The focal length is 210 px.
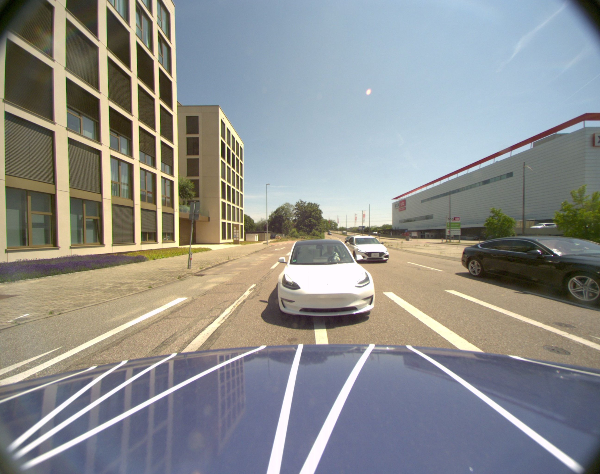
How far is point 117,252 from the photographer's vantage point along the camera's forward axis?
15701 mm

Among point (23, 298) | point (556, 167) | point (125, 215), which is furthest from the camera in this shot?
point (556, 167)

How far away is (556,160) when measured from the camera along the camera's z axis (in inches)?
2205

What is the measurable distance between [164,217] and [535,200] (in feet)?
301

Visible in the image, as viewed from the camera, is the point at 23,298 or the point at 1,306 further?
the point at 23,298

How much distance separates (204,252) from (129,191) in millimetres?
7700

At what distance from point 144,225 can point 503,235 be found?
52.4 meters

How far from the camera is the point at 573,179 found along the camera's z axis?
172 feet

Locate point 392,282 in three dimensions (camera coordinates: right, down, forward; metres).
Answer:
(3.05, 1.46, 7.07)

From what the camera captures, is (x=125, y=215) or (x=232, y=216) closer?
(x=125, y=215)

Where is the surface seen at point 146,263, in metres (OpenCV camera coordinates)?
(-9.74, 1.49, 13.26)

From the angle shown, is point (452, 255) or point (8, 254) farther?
point (452, 255)

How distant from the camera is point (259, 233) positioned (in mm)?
60726

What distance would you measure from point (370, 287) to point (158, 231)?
22.1 meters

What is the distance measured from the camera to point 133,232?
17303 mm

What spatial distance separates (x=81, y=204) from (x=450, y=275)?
2099 centimetres

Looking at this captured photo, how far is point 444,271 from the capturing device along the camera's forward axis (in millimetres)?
9109

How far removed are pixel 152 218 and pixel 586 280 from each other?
985 inches

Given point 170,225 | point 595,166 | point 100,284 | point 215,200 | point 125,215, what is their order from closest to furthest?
point 100,284, point 125,215, point 170,225, point 215,200, point 595,166

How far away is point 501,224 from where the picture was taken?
36449mm

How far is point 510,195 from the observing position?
69098 millimetres

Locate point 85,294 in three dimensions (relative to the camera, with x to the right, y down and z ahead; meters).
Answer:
(-6.84, 1.73, 6.67)

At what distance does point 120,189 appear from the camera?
16252mm
